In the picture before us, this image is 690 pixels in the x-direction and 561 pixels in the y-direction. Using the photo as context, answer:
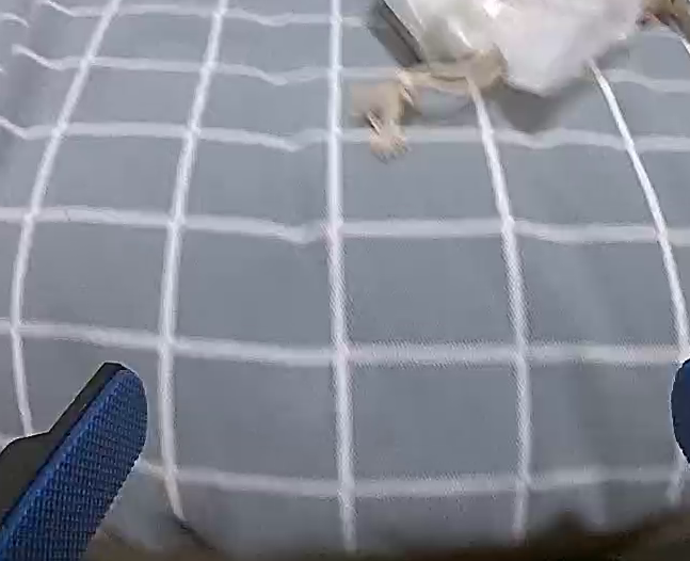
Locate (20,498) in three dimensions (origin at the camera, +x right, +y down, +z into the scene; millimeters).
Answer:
(-43, 30, 77)

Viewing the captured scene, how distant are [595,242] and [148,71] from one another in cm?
16.8

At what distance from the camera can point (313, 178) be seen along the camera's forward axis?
199 mm

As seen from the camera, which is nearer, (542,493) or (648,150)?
(542,493)

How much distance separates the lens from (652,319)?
0.172m

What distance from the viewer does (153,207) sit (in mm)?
194

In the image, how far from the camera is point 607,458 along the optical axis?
172 mm

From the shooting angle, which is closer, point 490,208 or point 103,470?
point 103,470

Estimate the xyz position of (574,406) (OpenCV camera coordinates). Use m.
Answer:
(0.062, 0.036, 0.172)

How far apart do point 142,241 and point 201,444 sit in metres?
0.061

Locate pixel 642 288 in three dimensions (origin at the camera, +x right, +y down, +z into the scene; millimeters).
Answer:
(85, 4, 175)

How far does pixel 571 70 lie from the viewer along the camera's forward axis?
7.81 inches

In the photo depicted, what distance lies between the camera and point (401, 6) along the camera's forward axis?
0.216 metres

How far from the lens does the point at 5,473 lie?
81mm

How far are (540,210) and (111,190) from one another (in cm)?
13.2

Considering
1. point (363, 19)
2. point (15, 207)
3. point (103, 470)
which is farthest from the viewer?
point (363, 19)

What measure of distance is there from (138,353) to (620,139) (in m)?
0.166

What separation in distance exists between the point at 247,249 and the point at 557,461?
106 millimetres

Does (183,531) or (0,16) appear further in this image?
(0,16)

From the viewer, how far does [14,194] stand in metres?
0.196

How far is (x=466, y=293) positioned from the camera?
0.180m

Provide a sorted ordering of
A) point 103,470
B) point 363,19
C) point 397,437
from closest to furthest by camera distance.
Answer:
point 103,470 < point 397,437 < point 363,19

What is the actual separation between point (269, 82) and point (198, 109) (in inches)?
1.11
